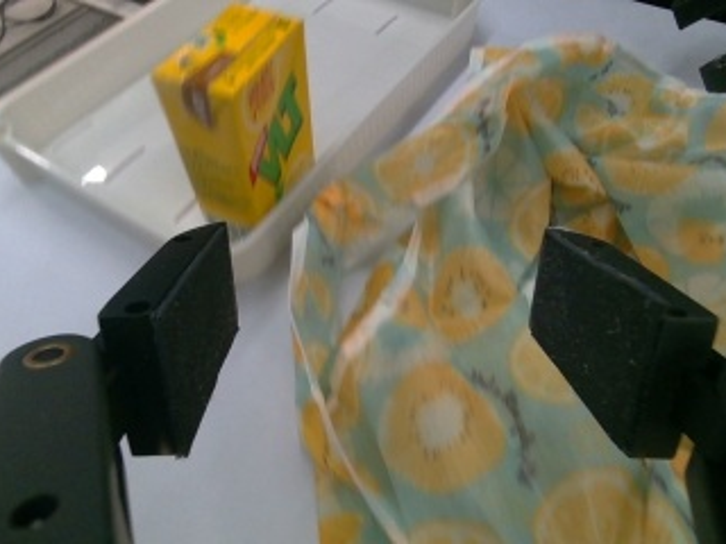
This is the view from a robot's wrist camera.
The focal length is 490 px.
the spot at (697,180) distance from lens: 228 millimetres
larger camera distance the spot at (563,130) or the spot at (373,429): the spot at (563,130)
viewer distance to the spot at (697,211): 228 millimetres
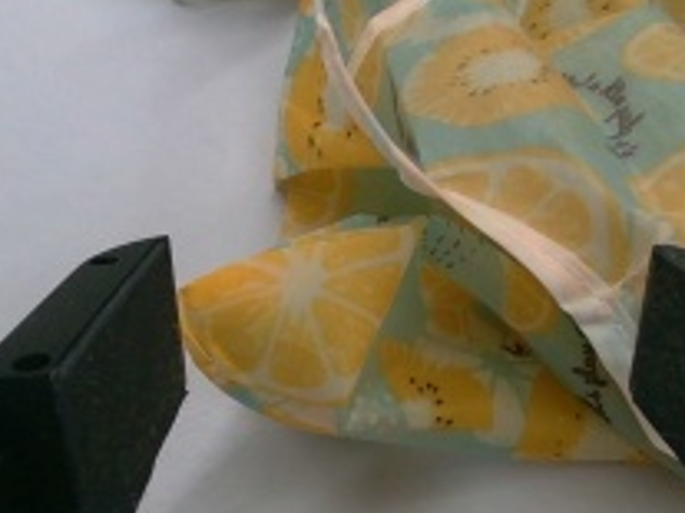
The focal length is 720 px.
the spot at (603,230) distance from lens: 114 millimetres
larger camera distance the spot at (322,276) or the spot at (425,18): the spot at (425,18)
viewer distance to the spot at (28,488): 76 millimetres
